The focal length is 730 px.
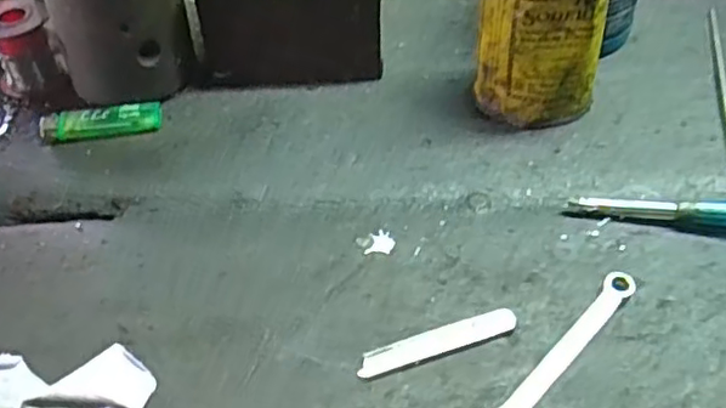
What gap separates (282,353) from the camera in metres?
0.357

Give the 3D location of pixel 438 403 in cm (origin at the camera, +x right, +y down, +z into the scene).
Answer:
(3.4, 9.0, 33.1)

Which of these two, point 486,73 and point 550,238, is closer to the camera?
point 550,238

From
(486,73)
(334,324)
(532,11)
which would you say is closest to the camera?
(334,324)

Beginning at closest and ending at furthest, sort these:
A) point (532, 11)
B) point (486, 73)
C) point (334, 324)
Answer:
point (334, 324) < point (532, 11) < point (486, 73)

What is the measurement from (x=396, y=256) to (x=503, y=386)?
89 mm

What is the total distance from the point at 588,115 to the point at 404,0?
7.53 inches

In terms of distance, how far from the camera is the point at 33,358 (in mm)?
358

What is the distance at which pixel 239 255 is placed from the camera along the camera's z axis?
402 mm

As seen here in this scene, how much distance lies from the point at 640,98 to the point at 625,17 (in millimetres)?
60

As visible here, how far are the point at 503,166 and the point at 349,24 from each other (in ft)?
0.455

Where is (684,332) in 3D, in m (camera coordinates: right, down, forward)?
(0.150, 0.060, 0.354)

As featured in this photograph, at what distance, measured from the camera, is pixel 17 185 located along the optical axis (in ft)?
1.487

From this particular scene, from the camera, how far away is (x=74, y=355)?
360 millimetres

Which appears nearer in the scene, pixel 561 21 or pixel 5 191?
pixel 561 21

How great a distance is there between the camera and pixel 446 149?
0.448 m

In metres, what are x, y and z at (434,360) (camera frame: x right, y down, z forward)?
(0.033, 0.073, 0.347)

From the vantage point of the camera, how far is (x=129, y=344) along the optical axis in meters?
0.363

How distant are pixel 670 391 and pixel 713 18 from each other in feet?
1.050

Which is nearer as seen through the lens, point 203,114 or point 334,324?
point 334,324

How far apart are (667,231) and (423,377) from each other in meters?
0.159

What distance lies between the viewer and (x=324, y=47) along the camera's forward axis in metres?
0.490

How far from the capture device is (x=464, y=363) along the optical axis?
13.56 inches
